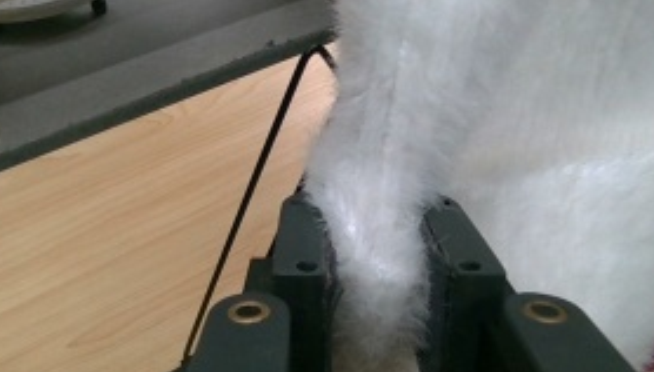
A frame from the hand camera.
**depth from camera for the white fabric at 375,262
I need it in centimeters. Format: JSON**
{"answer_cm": 8.8}

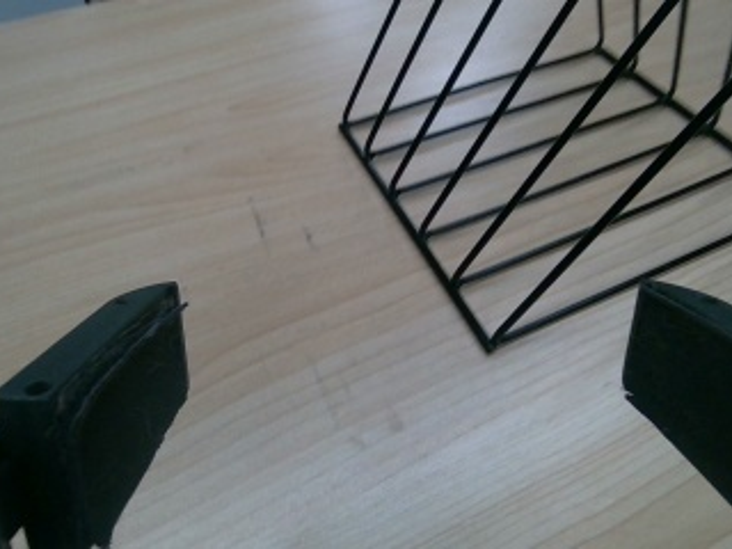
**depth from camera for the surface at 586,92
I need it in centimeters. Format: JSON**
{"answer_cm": 31.2}

